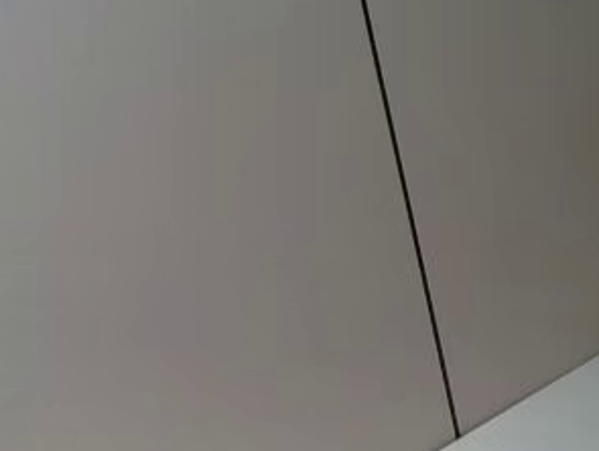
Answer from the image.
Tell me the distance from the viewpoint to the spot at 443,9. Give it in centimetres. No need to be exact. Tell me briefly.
It's roughly 58 centimeters from the lens.

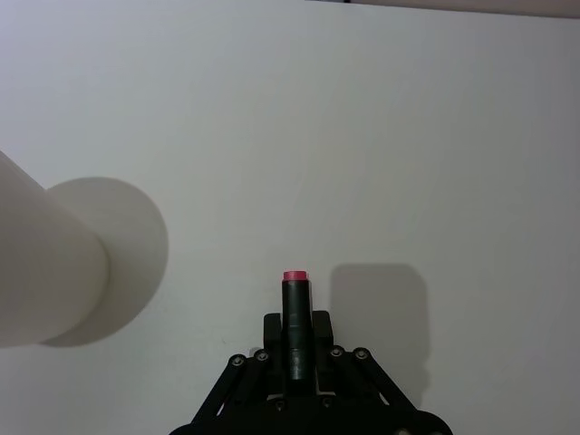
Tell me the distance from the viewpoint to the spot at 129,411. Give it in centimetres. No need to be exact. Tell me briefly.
It's roughly 18 centimeters from the lens.

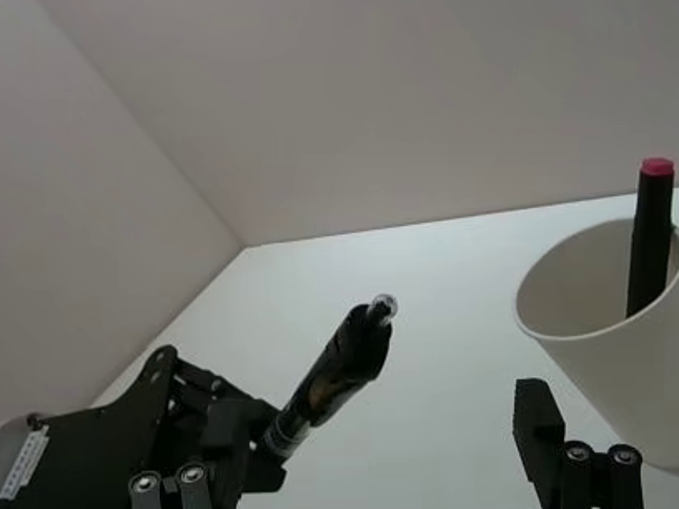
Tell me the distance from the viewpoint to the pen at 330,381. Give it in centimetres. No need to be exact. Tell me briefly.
It's roughly 17 centimeters from the lens.

